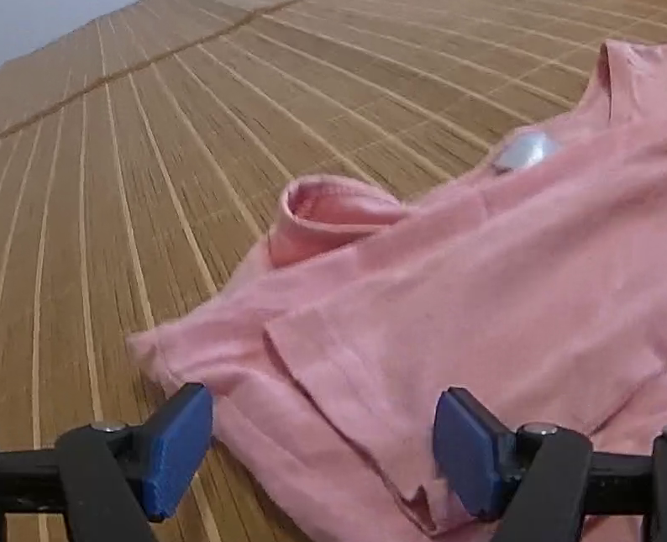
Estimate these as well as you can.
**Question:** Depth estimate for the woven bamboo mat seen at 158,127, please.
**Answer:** Roughly 44.4 cm

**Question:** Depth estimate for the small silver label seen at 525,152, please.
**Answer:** Roughly 24.8 cm

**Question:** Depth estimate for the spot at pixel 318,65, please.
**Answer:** Roughly 44.9 cm

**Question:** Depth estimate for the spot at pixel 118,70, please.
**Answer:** Roughly 69.0 cm

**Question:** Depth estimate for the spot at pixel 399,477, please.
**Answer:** Roughly 15.1 cm

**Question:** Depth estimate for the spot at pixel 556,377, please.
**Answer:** Roughly 15.9 cm

